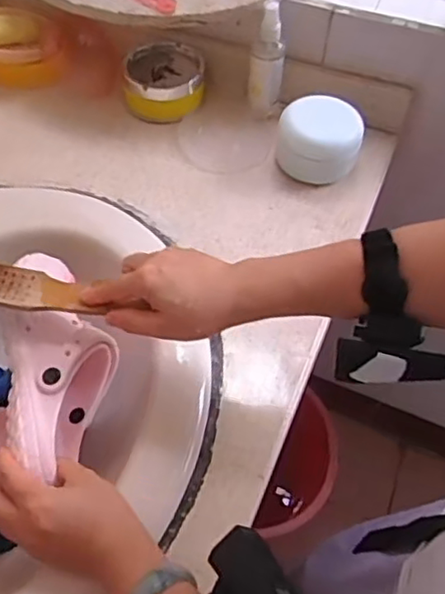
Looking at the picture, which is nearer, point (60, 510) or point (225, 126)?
point (60, 510)

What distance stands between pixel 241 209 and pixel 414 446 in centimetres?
84.6

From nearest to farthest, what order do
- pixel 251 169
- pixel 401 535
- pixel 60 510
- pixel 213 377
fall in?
pixel 60 510 < pixel 213 377 < pixel 401 535 < pixel 251 169

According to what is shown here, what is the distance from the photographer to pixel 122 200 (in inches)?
27.03

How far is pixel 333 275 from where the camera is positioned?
17.30 inches

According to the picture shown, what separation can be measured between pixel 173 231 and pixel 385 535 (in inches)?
15.33

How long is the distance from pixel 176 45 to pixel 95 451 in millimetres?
498

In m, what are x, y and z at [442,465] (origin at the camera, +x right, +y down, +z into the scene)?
(0.440, 0.337, 1.348)

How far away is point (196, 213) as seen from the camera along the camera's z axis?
686 mm

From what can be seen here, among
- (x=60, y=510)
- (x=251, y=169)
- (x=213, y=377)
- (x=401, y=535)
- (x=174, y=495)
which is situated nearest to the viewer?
(x=60, y=510)

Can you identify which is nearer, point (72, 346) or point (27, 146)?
point (72, 346)

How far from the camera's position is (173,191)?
0.70 meters

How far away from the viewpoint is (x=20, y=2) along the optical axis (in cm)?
81.7

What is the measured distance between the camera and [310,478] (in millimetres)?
1006

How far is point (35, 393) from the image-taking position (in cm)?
50.3

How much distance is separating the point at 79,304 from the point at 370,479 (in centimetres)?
99.7

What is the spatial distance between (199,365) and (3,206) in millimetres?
282

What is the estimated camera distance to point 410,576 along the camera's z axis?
0.52 m

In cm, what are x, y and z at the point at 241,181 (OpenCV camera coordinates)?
(2.0, -13.2, 71.3)

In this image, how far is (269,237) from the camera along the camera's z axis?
2.190 feet

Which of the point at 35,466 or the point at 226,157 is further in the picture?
the point at 226,157

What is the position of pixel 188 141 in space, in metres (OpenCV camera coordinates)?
(-0.042, -0.189, 0.750)

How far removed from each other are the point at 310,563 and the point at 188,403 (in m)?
0.39
